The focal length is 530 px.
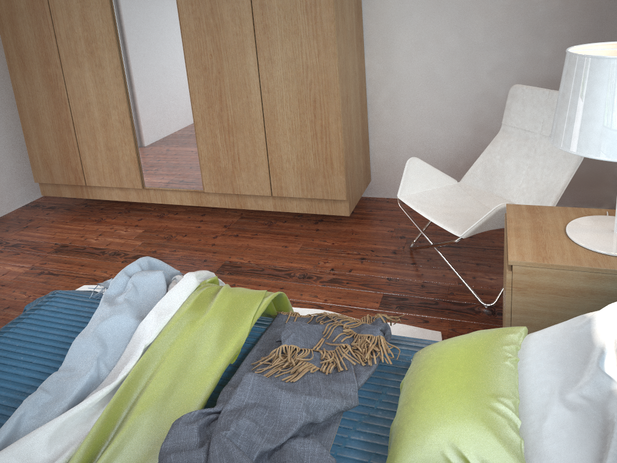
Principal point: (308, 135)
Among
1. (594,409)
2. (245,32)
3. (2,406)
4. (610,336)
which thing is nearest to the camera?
(594,409)

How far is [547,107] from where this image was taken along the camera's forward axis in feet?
8.02

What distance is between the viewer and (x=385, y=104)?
10.6ft

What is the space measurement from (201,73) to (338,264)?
4.17 feet

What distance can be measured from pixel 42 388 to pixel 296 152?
170cm

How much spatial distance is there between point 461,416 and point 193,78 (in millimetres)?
2296

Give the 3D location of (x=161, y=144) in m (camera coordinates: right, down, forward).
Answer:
(-0.88, 0.05, 3.16)

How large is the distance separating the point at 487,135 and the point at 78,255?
2.45 metres

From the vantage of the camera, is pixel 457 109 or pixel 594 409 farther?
pixel 457 109

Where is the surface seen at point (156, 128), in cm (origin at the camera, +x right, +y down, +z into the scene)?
(-90, -5, 314)

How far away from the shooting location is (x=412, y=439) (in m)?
1.07

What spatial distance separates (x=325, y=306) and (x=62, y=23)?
225 cm

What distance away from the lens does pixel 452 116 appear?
3129 mm

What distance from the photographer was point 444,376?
3.85 ft

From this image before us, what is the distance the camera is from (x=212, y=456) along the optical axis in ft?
3.50

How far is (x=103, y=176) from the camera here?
11.0 ft

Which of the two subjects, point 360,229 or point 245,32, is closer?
point 245,32

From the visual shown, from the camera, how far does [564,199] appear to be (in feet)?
10.0

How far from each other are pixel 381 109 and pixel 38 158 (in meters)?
2.29

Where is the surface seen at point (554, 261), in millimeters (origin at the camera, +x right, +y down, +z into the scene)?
(716, 367, 1534)

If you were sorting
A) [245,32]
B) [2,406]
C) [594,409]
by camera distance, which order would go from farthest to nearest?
[245,32]
[2,406]
[594,409]

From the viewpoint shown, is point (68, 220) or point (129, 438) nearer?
point (129, 438)

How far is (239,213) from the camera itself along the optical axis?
11.0 feet
